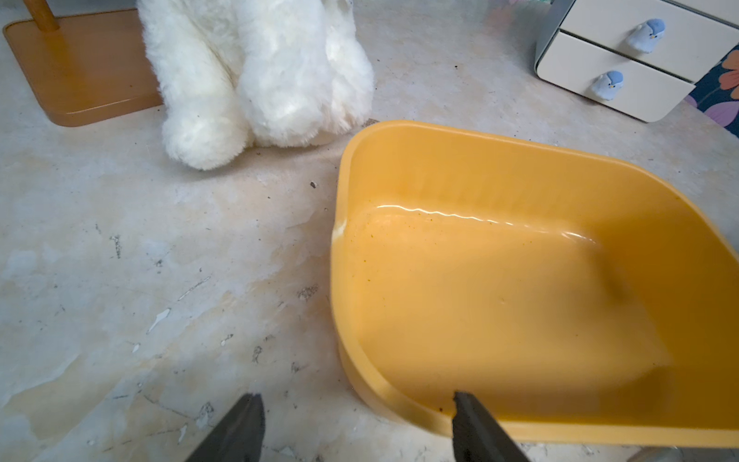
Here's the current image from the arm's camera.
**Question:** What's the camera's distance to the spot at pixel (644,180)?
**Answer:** roughly 0.217 metres

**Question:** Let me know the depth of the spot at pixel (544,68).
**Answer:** roughly 0.421 metres

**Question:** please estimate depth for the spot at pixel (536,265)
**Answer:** roughly 0.235 metres

